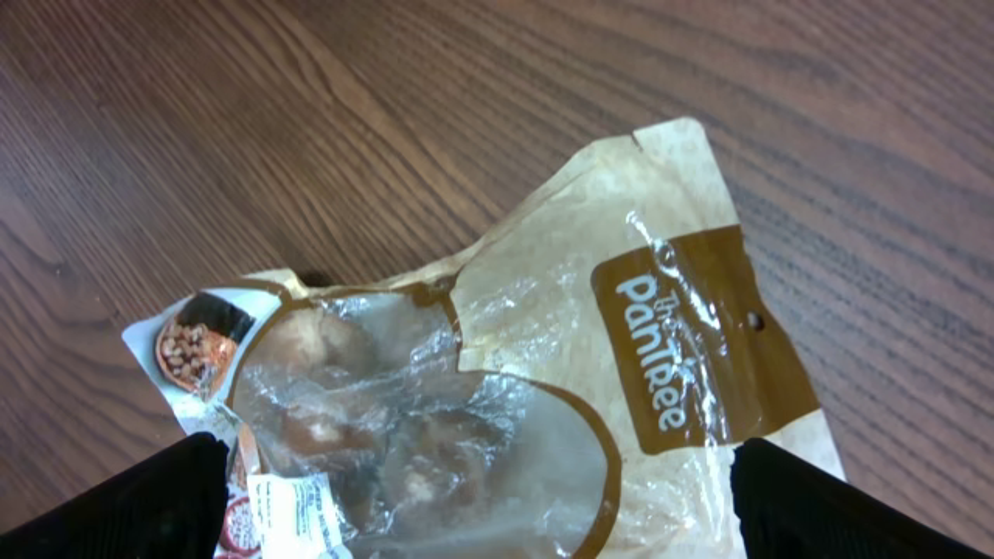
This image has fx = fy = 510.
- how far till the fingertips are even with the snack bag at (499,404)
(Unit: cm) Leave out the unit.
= 6.1
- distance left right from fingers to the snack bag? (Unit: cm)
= right 0.2
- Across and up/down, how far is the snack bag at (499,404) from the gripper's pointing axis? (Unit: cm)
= right 0.2, down 3.5
